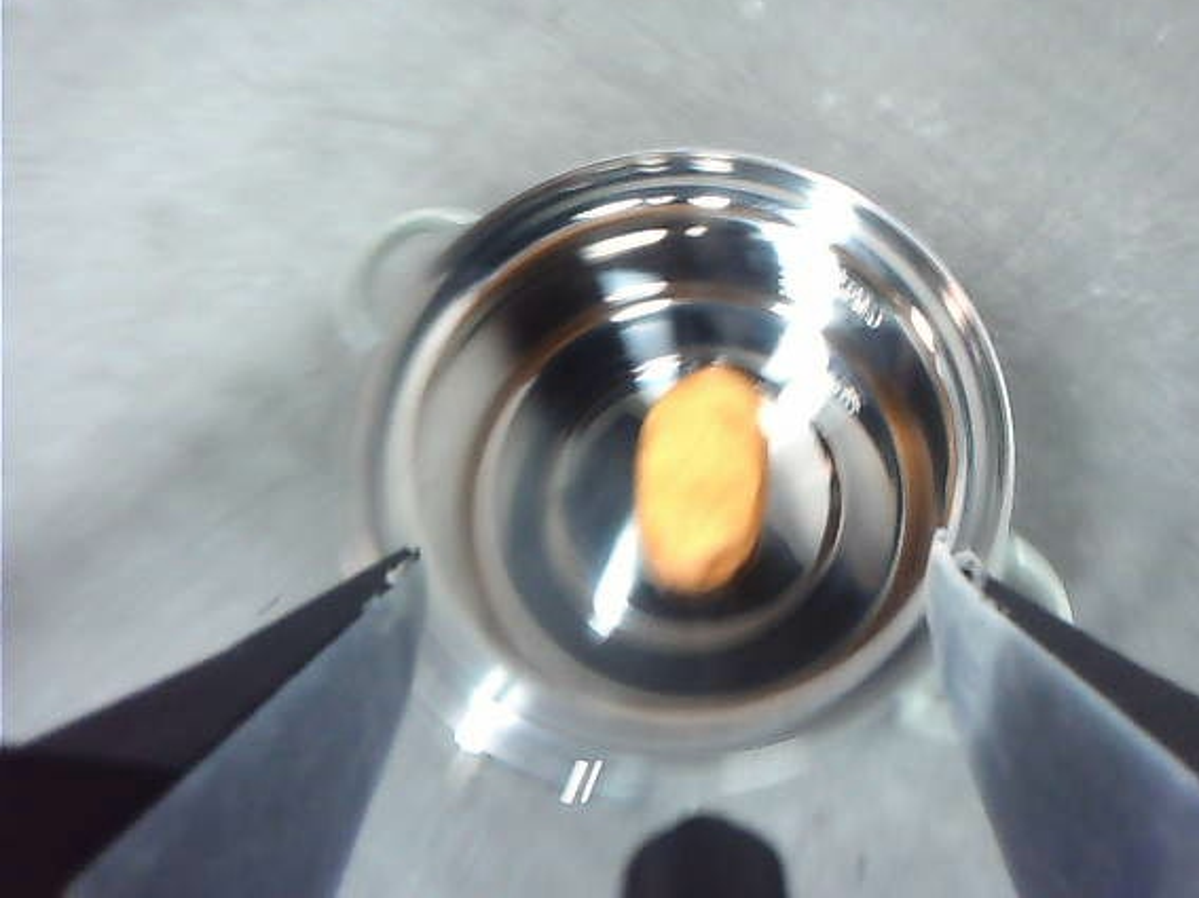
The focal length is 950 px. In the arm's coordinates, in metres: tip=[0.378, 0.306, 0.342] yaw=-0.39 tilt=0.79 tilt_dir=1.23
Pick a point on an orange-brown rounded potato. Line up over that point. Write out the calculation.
Orange-brown rounded potato: at (703, 478)
Going straight down, the gripper lands at: (717, 712)
Offset right in the image: about -0.005 m
Offset up in the image: about 0.090 m
Image right, in the arm's axes = (cos(yaw), sin(yaw)) = (cos(-0.39), sin(-0.39)) = (0.925, -0.380)
Image up, in the arm's axes = (-sin(yaw), cos(yaw)) = (0.380, 0.925)
Move = offset right * image right + offset up * image up = -0.005 * (0.925, -0.380) + 0.090 * (0.380, 0.925) = (0.030, 0.085) m
Goal = tip + move = (0.378, 0.306) + (0.030, 0.085) = (0.408, 0.391) m
Length of the move = sqrt(0.030^2 + 0.085^2) = 0.090 m
Lined up before moving (within 0.02 m)? 0.090 >= 0.02, so no
